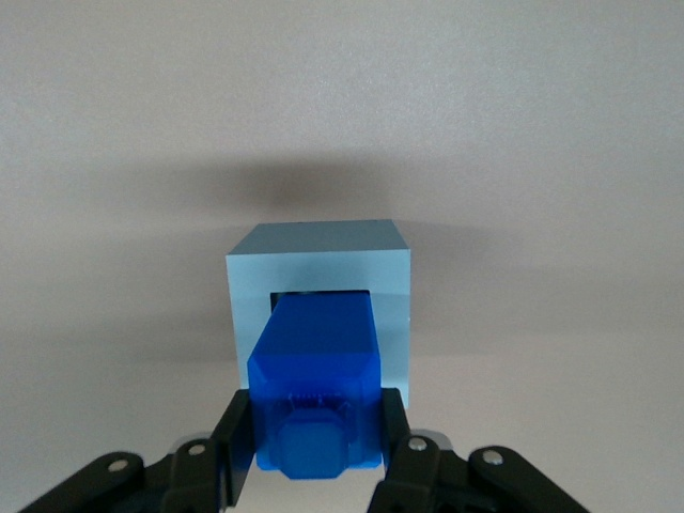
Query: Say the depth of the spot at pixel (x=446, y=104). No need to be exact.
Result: 10 inches
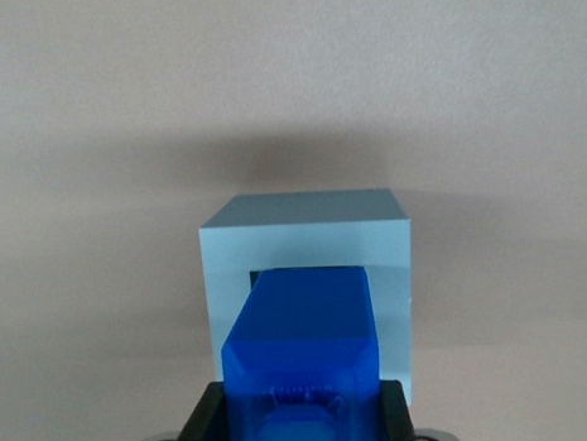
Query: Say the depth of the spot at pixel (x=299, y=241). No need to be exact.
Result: 8 inches
